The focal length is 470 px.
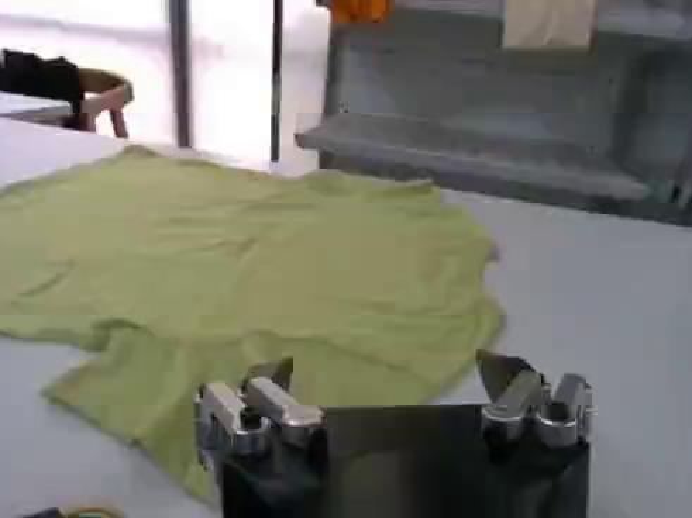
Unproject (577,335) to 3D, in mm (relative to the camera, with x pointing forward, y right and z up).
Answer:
(306, 158, -52)

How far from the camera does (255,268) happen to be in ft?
1.232

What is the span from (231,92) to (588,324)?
6.222ft

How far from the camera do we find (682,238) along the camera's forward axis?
474mm

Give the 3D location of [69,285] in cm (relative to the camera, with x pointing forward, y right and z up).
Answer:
(34.0, -19.4, -1.9)

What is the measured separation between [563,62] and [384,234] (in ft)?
4.048

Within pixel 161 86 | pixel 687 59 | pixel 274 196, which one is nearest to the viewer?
pixel 274 196

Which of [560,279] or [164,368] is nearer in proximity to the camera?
[164,368]

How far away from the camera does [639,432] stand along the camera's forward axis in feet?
0.753

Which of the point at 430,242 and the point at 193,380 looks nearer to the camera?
the point at 193,380

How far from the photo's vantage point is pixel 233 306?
0.325 meters

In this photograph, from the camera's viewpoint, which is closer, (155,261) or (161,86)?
(155,261)

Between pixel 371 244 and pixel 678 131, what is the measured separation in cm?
133.8

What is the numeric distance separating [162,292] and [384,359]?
16.8 centimetres

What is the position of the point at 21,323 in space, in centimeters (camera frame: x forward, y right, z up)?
(29.9, -19.9, -4.0)

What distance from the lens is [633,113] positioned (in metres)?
1.354

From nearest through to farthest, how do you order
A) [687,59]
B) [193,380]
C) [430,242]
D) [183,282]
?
[193,380], [183,282], [430,242], [687,59]

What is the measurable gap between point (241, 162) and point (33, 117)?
515 mm

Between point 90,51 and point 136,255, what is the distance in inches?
84.36

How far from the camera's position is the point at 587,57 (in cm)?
133.1

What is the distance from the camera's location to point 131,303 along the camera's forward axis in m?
0.323

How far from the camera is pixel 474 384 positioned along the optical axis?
0.261m

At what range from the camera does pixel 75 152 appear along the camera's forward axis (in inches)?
25.22
